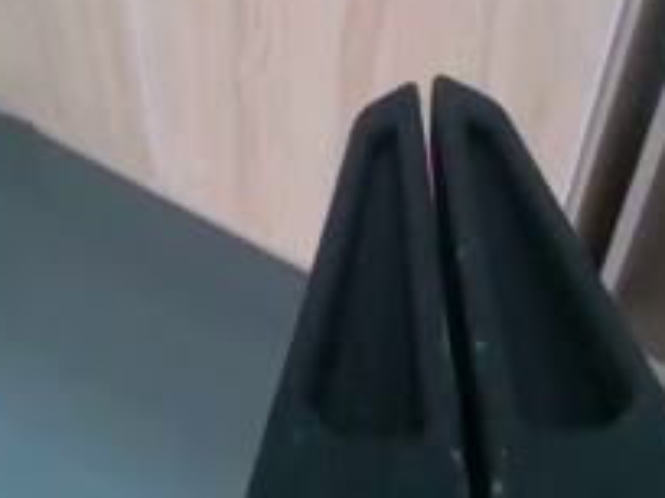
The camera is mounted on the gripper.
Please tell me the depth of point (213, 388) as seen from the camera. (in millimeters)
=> 992 mm
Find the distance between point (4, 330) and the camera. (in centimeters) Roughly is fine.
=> 103 cm
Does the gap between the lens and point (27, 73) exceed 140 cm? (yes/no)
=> no
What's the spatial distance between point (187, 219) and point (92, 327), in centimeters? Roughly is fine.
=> 14 cm
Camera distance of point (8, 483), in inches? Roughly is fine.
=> 37 in
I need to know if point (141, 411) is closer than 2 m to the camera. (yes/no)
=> yes
